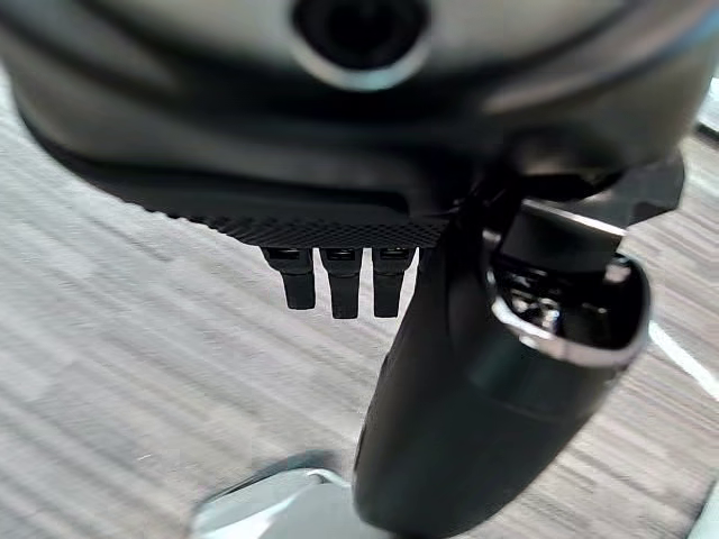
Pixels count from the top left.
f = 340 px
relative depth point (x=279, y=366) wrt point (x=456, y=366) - 58.0 cm
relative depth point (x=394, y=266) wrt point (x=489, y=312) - 7.1 cm
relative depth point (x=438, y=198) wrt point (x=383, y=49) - 2.2 cm
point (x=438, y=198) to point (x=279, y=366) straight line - 64.0 cm
